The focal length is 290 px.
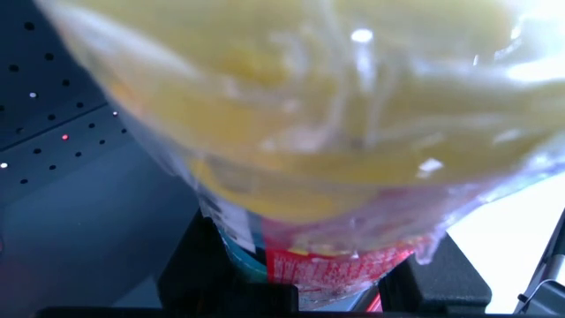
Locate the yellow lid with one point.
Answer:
[335,115]

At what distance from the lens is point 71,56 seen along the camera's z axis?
24.5cm
